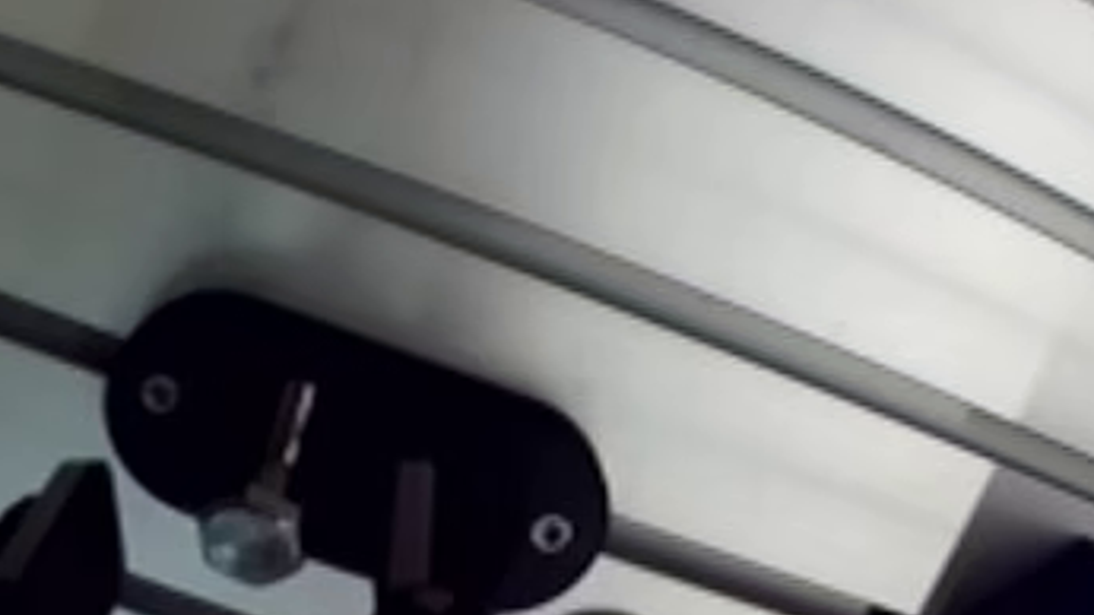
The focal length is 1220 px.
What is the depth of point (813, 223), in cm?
23.4
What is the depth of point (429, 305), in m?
0.239
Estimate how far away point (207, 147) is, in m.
0.234
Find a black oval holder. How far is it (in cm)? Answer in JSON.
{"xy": [493, 473], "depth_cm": 23.8}
